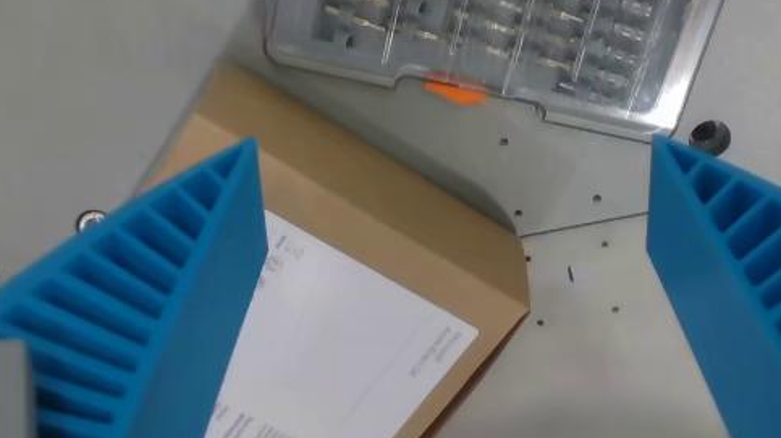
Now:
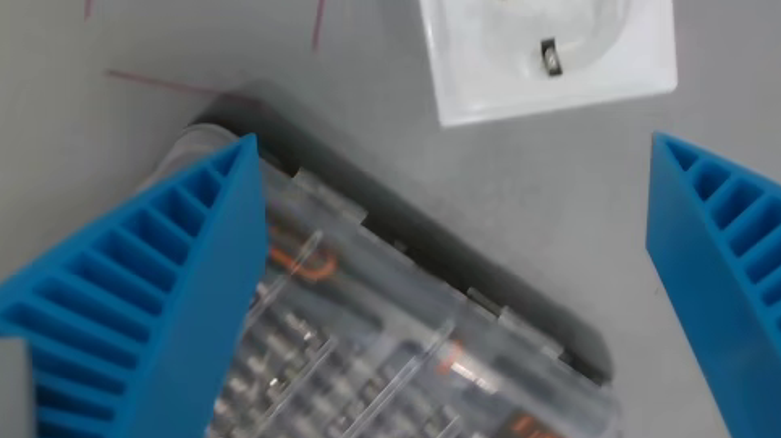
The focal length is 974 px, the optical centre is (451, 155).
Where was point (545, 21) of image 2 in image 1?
out of view
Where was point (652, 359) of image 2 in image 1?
out of view
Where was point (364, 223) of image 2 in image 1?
out of view
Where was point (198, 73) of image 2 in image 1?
out of view
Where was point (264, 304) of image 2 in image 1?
out of view
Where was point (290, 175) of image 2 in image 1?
out of view
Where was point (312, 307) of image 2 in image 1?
out of view
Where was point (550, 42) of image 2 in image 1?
out of view
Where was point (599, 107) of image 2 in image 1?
out of view
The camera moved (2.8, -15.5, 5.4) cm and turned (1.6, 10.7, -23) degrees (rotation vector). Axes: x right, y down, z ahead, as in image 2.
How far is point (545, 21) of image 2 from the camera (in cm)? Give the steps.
Match in image 1: out of view, so can't triangulate
Depth by eye ≈ 25.4 cm
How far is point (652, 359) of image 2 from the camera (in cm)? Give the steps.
Match in image 1: out of view, so can't triangulate
Depth by eye ≈ 33.7 cm
